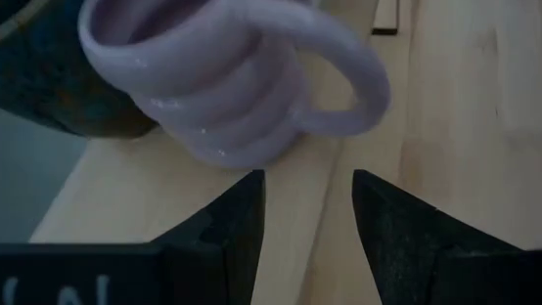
Q1. Align with the ribbed lavender mug at pixel column 215, row 61: left or right? Reply in plain English.
A1. Left for the ribbed lavender mug at pixel column 215, row 61.

Q2. Find the gripper-frame vertical offset from the pointing axis to the ribbed lavender mug at pixel column 215, row 61. [centimeters] A rough figure will do. Answer in a sentence.
A2. Shift 4 centimeters up to line up.

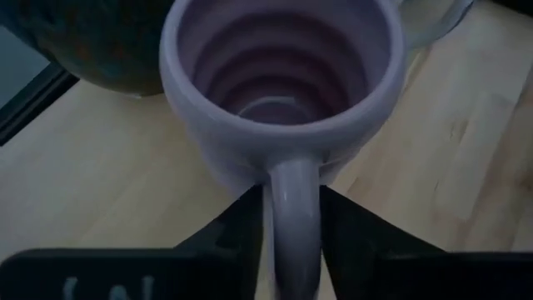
Q3. Align with the dark brown mug at pixel column 99, row 42: left or right? Reply in plain English.
A3. Left for the dark brown mug at pixel column 99, row 42.

Q4. Find the gripper-frame vertical offset from the pointing axis to the ribbed lavender mug at pixel column 279, row 99. [centimeters] A rough figure will do. Answer in a sentence.
A4. Shift 3 centimeters up to line up.

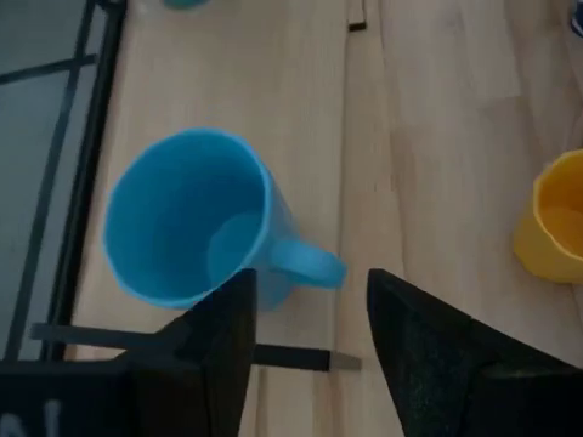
Q5. Align with the blue mug at pixel column 190, row 231: left or right? Tell me briefly.
A5. Left for the blue mug at pixel column 190, row 231.

